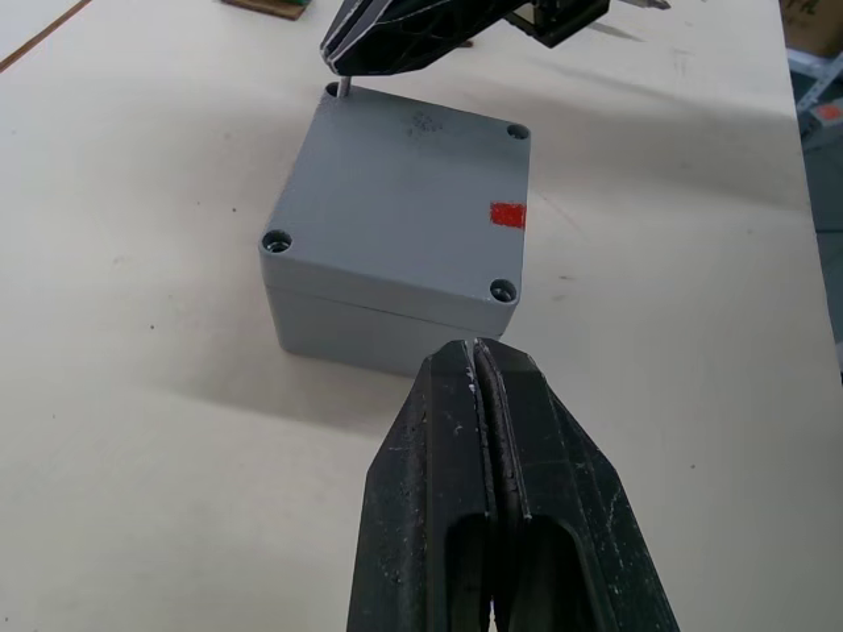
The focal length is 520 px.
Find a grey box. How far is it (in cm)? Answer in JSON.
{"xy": [393, 240], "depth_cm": 14.2}
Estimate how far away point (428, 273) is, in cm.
13.8
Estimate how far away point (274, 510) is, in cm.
15.0
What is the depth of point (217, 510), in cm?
14.7
